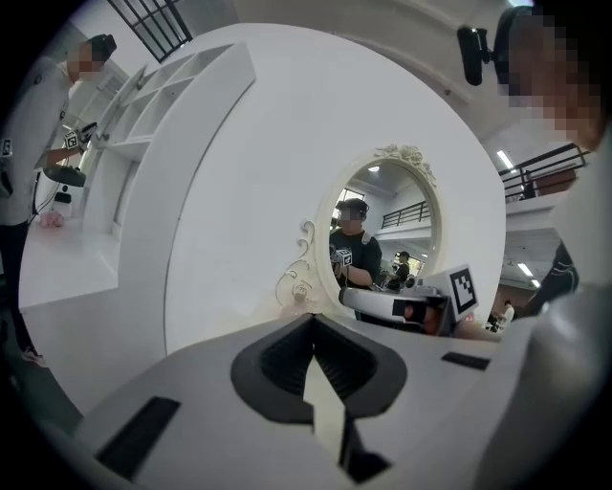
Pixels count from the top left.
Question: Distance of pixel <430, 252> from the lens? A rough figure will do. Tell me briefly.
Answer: Seen from the camera, pixel <430, 252> lies at a depth of 50 centimetres.

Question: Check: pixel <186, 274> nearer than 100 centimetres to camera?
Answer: yes

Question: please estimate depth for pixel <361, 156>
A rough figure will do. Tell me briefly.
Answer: Pixel <361, 156> is at a depth of 46 centimetres.

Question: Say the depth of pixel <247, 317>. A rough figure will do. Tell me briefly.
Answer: The depth of pixel <247, 317> is 49 centimetres.

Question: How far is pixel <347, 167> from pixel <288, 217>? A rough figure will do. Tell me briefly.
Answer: The distance separating pixel <347, 167> and pixel <288, 217> is roughly 28 centimetres.

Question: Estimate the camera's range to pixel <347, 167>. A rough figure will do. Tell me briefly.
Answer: From the viewpoint of this photo, pixel <347, 167> is 47 centimetres away.

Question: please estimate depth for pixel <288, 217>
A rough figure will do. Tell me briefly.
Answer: The camera is separated from pixel <288, 217> by 50 centimetres.

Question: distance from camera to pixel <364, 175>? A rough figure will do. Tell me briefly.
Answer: Pixel <364, 175> sits 49 centimetres from the camera.

